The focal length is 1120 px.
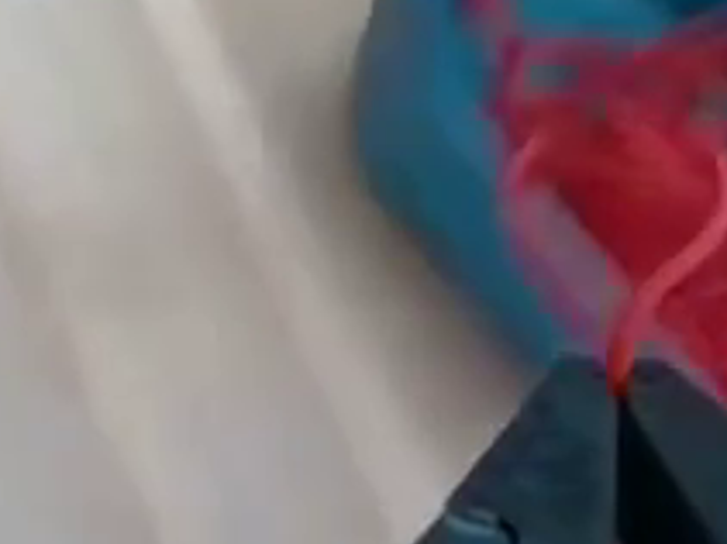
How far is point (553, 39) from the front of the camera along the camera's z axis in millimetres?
214

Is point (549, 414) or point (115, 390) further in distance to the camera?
point (115, 390)

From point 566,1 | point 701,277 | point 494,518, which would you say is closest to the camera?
point 494,518

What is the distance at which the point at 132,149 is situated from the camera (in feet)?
0.618

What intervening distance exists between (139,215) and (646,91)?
0.096m

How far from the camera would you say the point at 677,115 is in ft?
0.681

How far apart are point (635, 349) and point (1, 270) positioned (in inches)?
3.74

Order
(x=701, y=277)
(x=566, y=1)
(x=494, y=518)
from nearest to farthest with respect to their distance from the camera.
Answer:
(x=494, y=518), (x=701, y=277), (x=566, y=1)

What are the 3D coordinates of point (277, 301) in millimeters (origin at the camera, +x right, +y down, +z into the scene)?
(-13, 5, 185)

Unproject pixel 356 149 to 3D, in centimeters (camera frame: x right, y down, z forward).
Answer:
(-0.1, -2.2, 20.2)

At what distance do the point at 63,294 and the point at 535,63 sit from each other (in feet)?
0.307

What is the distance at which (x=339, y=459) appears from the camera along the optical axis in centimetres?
17.6

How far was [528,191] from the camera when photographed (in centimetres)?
16.6

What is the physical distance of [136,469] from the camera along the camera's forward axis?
16.6 cm

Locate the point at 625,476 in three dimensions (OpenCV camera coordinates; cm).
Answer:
(2.2, 1.7, 9.2)

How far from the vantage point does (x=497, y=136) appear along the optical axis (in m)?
0.170

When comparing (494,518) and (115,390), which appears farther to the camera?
(115,390)

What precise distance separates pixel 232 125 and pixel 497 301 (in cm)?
5.6

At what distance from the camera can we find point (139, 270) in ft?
0.589

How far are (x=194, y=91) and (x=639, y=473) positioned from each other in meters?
0.128

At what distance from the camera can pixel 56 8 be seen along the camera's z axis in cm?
19.5

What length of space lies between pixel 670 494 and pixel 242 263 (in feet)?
0.375
